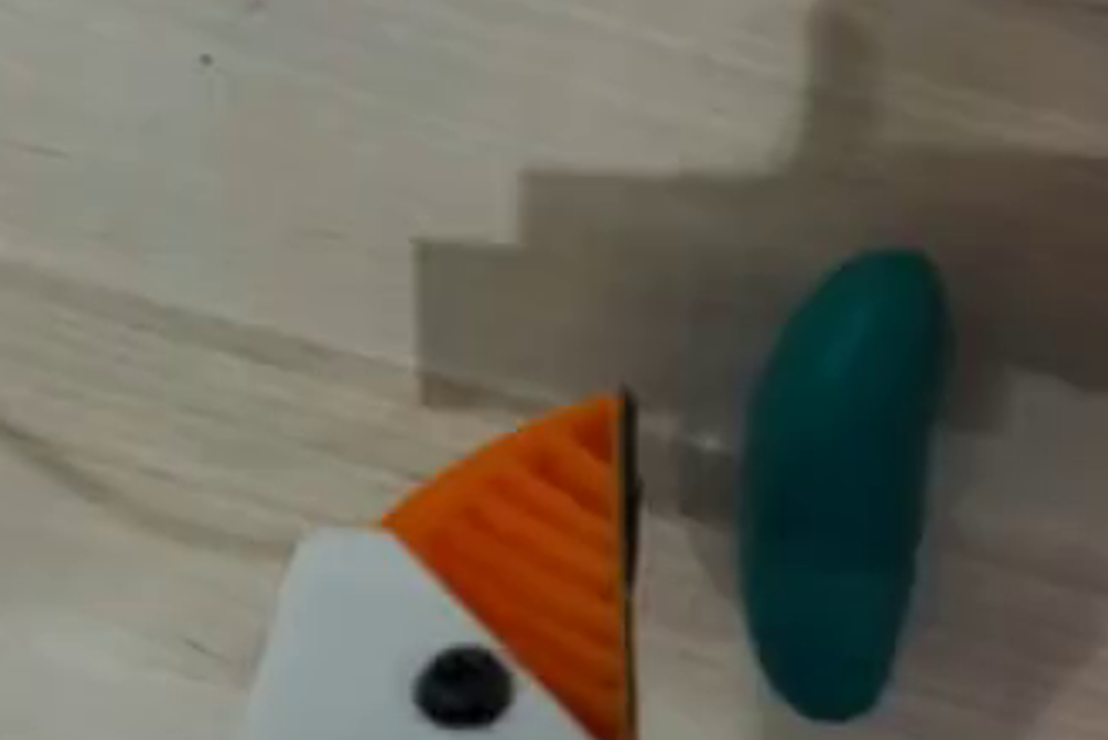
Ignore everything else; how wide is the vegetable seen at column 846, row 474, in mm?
around 32 millimetres
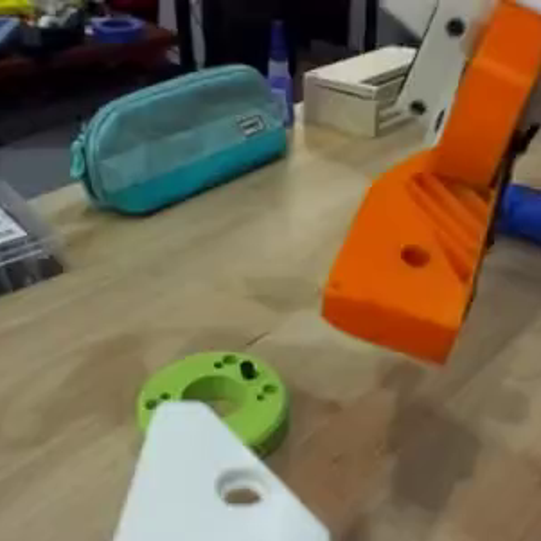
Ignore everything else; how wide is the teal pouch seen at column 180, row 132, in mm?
around 105 millimetres
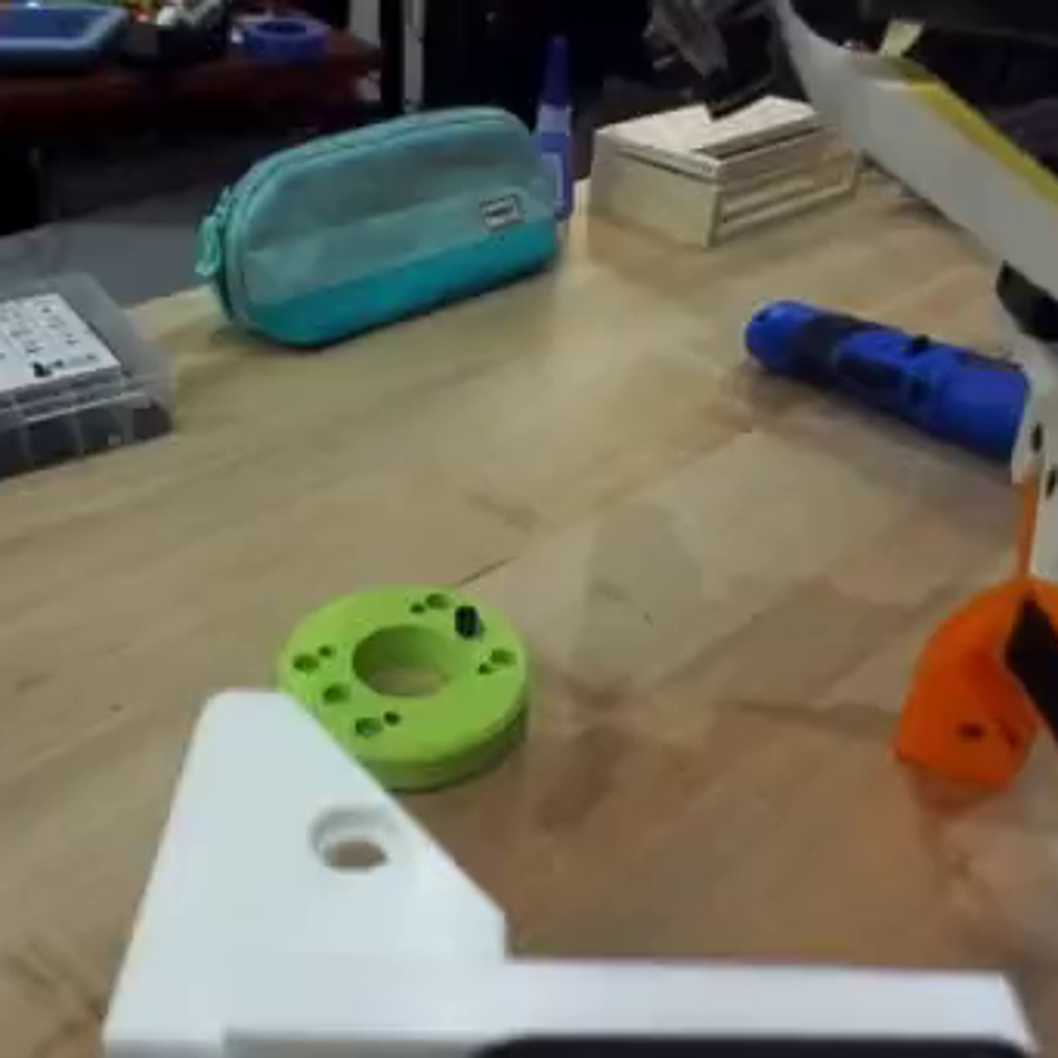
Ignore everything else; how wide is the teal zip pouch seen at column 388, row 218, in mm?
around 103 millimetres
